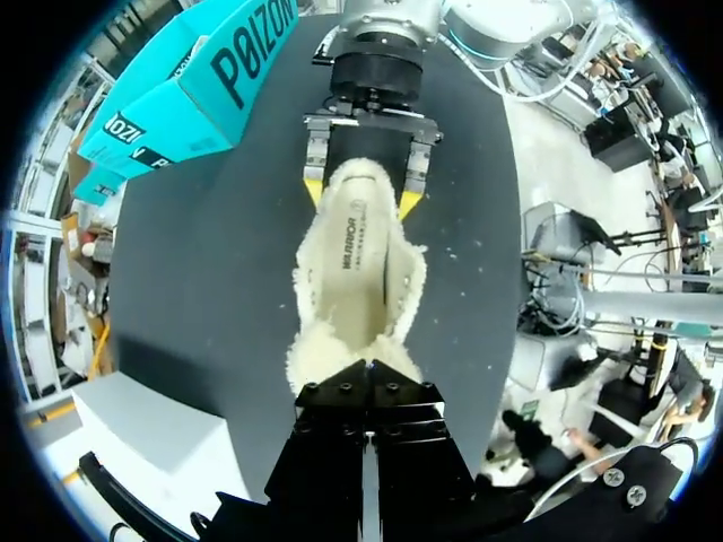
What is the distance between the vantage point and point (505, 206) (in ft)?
0.903

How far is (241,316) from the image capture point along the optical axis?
0.250 metres

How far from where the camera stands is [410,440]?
0.203ft

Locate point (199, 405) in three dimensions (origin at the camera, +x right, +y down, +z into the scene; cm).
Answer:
(-24.0, 18.2, 23.9)

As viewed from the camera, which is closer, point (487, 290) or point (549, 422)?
point (487, 290)

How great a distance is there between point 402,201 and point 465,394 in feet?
0.812

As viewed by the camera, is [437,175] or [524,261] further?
[524,261]

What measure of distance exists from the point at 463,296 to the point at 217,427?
36.9 cm

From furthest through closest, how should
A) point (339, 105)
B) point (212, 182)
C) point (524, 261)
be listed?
point (524, 261)
point (212, 182)
point (339, 105)

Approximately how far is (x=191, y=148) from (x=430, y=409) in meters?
0.380

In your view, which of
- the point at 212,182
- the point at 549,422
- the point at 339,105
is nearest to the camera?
the point at 339,105

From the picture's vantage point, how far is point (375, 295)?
0.781ft

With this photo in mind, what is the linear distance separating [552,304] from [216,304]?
112.1 cm

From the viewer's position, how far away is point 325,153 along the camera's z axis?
0.212 m

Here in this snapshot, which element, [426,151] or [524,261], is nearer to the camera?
[426,151]

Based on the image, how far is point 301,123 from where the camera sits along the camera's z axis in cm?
25.9

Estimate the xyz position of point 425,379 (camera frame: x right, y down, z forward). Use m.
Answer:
(0.067, 0.121, 0.261)

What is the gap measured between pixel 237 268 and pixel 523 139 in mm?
1627

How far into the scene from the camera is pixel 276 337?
0.252 meters

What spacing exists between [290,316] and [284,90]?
1.064 ft

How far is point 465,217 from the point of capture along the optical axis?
269mm

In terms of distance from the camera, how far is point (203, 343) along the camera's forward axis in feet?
0.801

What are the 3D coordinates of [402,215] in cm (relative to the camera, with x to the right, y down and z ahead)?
(3.5, -6.5, 24.1)
